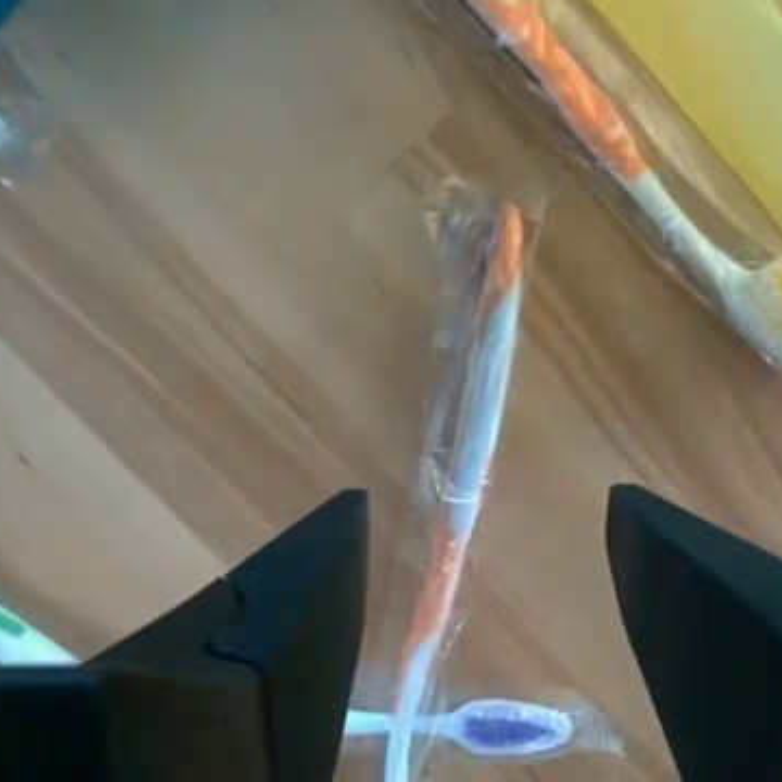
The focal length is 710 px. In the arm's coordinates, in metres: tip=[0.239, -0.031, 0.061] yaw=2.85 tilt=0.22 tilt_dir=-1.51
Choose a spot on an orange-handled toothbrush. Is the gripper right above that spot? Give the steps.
Orange-handled toothbrush: at (465, 372)
Going straight down, the gripper lands at: (496, 425)
Gap right in the picture ≈ -0.008 m
Gap up in the picture ≈ 0.012 m
Picture right, in the arm's axes = (cos(yaw), sin(yaw)) = (cos(2.85), sin(2.85)) = (-0.958, 0.287)
Picture up, in the arm's axes = (-sin(yaw), cos(yaw)) = (-0.287, -0.958)
Move = gap right × picture right + gap up × picture up = -0.008 × (-0.958, 0.287) + 0.012 × (-0.287, -0.958) = (0.004, -0.014) m
Goal = tip + move = (0.239, -0.031) + (0.004, -0.014) = (0.243, -0.045) m
Distance to move = √(0.004² + (-0.014)²) = 0.015 m
Lined up (within 0.02 m)? 0.015 < 0.02, so yes
